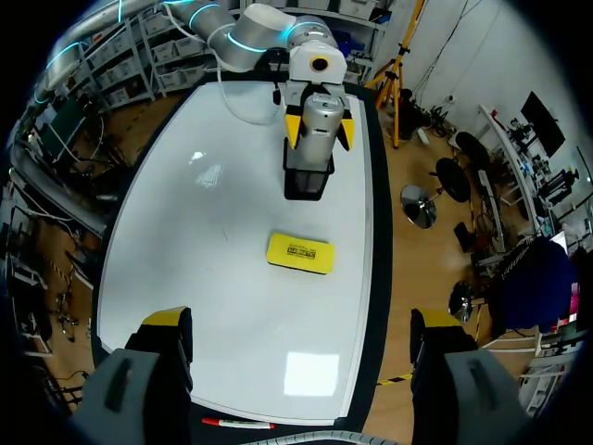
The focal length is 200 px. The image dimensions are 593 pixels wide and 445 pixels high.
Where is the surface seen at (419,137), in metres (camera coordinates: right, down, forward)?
(1.292, -0.980, 1.697)

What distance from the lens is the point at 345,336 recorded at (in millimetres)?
296

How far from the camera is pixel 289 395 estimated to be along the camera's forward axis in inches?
9.76

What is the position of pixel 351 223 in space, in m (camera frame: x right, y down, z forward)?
(0.097, -0.006, 0.370)

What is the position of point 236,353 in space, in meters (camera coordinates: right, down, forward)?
(-0.110, 0.214, 0.268)

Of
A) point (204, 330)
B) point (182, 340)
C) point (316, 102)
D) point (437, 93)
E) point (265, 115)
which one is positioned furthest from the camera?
point (437, 93)

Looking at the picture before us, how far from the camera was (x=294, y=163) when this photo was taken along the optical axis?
28.6cm

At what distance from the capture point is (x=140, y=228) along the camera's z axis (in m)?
0.32

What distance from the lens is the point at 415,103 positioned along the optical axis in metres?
1.87

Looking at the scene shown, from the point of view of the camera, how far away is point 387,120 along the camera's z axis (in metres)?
1.69

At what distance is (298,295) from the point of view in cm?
31.5

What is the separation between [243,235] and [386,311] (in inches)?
12.00

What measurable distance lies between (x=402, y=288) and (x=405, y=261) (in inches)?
7.42

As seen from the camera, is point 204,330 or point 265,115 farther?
point 265,115

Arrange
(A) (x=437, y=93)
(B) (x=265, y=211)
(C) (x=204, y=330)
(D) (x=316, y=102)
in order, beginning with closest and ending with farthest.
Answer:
(D) (x=316, y=102), (C) (x=204, y=330), (B) (x=265, y=211), (A) (x=437, y=93)

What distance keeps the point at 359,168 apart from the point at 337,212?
13.3cm

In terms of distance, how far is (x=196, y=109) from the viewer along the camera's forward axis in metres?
0.46

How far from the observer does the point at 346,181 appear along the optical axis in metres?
0.40

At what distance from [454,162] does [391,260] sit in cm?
115.1

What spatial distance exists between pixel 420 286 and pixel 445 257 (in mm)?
375

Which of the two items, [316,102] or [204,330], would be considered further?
[204,330]

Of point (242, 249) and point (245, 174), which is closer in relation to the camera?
point (242, 249)

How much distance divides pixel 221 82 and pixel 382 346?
88.8 centimetres
